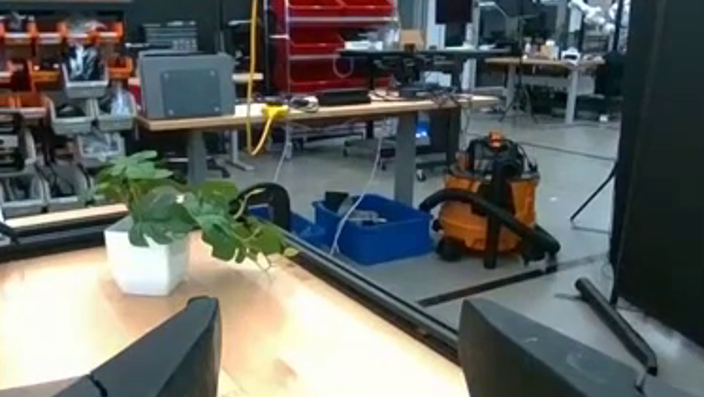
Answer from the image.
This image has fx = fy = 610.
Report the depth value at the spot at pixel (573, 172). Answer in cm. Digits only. 455
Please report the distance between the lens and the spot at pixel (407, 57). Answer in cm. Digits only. 366
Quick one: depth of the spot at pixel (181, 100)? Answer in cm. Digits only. 226
